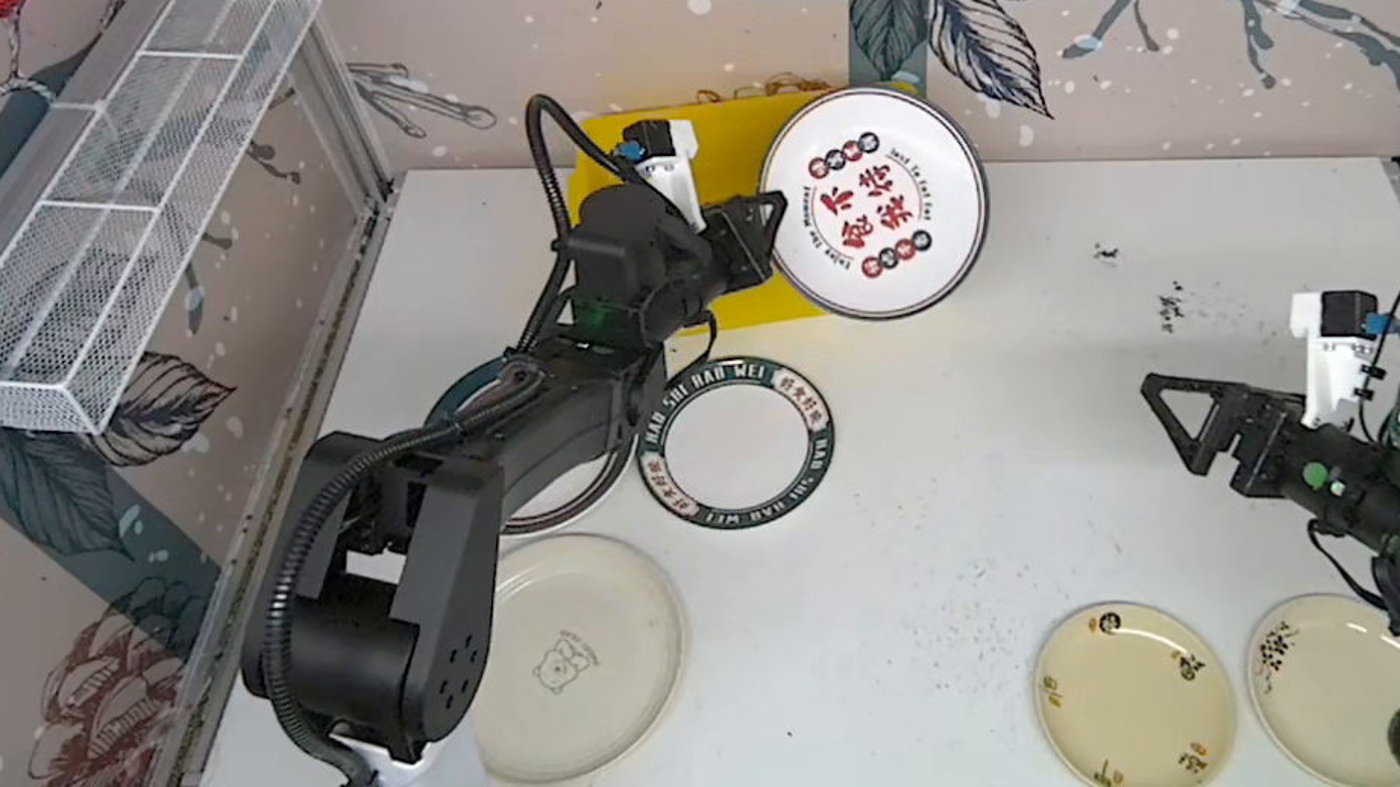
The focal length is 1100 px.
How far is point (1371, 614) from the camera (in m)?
0.90
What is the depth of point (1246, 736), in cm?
84.5
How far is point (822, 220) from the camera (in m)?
0.94
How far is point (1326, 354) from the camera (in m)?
0.73
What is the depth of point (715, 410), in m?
1.04
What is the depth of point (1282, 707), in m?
0.87
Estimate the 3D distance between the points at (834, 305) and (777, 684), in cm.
30.4
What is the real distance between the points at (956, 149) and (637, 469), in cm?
40.1
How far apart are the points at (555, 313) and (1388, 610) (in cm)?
55.1
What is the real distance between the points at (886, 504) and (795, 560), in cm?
9.5
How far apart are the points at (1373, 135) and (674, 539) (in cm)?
89.0
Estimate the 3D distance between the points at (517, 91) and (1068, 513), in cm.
73.9
